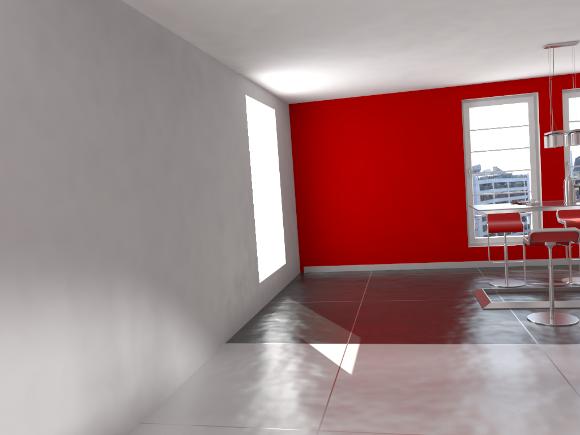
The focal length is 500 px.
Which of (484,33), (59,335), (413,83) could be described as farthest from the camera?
(413,83)

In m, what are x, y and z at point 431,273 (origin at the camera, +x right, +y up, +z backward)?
(1.99, -0.78, -7.05)

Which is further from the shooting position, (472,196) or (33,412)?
(472,196)

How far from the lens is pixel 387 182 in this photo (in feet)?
24.4

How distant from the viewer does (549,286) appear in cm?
453

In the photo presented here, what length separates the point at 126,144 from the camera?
3087mm

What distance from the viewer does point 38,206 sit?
2320mm

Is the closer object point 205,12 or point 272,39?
point 205,12

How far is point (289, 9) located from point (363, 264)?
15.6ft

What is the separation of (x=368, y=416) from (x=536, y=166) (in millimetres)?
5424

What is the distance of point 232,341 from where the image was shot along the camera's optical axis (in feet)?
15.0

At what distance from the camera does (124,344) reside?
2952mm

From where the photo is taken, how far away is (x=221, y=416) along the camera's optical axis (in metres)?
3.08

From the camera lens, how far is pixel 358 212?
756cm

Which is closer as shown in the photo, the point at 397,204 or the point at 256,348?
the point at 256,348

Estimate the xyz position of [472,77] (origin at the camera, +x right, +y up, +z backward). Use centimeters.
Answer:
(239, 182, -656)

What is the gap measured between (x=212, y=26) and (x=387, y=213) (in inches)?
175

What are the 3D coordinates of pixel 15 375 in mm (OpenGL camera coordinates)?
(-1165, -670, -2127)

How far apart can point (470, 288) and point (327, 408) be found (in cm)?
350

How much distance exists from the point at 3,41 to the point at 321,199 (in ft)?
19.0

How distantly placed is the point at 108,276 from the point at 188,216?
1.16m

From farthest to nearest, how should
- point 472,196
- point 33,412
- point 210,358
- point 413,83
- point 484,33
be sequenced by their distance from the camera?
point 472,196 → point 413,83 → point 484,33 → point 210,358 → point 33,412

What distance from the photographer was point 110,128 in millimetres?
2928
